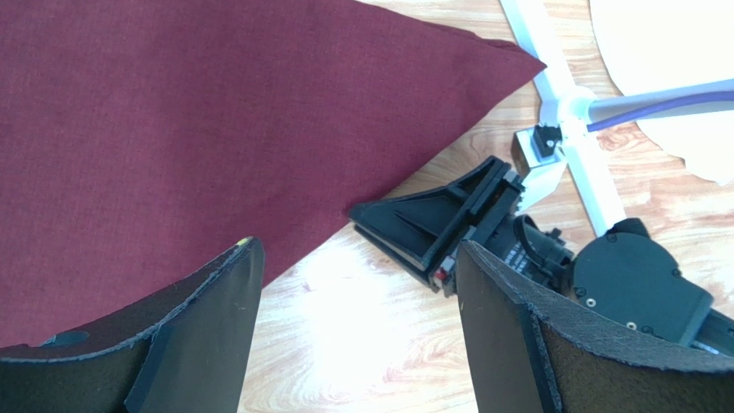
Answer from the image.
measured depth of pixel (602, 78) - 20.1 inches
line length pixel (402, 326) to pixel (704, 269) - 16.9 inches
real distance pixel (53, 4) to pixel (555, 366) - 14.8 inches
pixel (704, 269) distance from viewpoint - 23.6 inches
